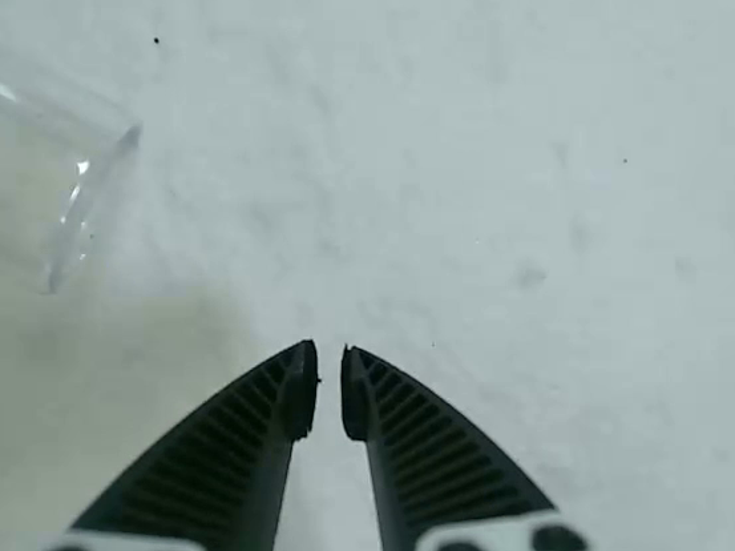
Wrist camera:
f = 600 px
1. Say whether the surface at column 410, row 51 sits closer to the lens than the surface at column 556, row 445 does. Return a boolean.
True
2. Say whether the surface at column 618, row 462 sits closer to the lens than the surface at column 37, row 328 does. Return a boolean.
False
3. Could you estimate how far the surface at column 639, row 117 is from the camera? No need to be exact.
Around 0.19 m
4. Please tell me the depth of the surface at column 594, row 475 as seen from the camera. No need to be exact.
Around 0.20 m
5. Quick one: depth of the surface at column 628, row 421? No need to be exact.
Around 0.20 m
